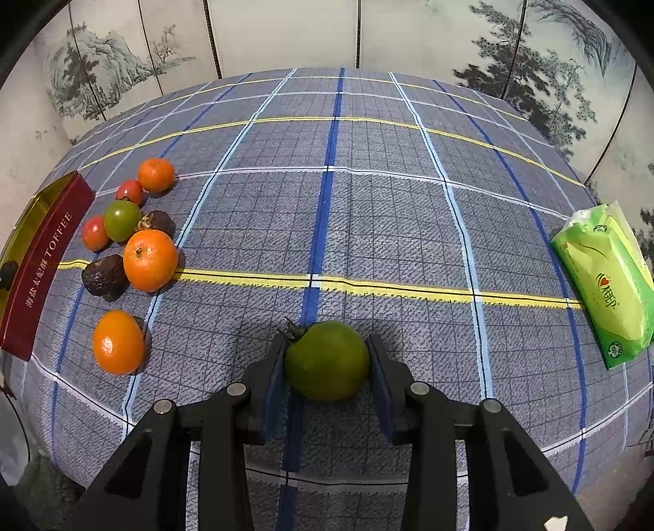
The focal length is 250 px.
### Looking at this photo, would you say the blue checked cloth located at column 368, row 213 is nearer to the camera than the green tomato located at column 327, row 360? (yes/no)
No

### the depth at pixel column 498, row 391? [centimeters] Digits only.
10.8

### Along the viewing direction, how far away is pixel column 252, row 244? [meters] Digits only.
0.161

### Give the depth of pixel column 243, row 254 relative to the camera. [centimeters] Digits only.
15.7

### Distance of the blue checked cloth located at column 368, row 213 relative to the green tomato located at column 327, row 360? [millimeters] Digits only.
114

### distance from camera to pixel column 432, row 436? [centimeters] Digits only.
5.3

